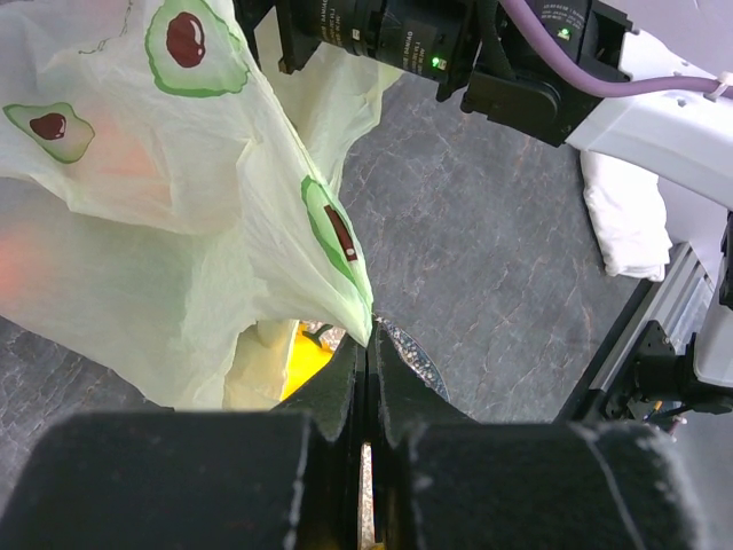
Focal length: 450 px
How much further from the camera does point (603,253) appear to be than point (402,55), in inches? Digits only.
15.8
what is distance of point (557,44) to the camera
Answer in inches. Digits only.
9.0
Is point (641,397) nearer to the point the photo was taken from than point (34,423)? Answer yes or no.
no
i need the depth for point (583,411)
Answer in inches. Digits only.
22.9
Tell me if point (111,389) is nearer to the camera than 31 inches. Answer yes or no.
yes
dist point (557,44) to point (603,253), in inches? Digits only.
19.8
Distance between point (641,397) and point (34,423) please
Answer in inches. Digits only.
27.5
